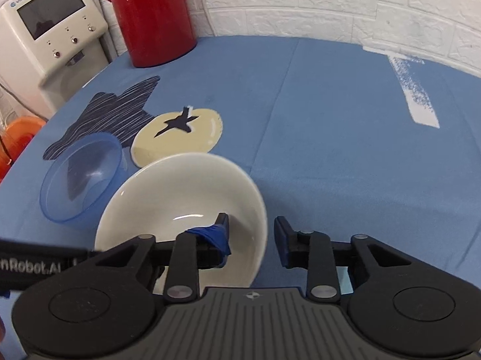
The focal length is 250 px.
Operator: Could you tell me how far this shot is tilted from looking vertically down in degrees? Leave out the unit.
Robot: 37
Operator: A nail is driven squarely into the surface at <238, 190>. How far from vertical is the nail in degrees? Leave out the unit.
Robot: 70
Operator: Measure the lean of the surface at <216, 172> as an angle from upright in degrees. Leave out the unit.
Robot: 21
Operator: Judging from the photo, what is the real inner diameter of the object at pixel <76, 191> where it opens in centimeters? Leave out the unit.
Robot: 10
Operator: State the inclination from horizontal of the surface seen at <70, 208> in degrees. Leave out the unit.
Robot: 77
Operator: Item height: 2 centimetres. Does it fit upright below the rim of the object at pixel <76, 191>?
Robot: Yep
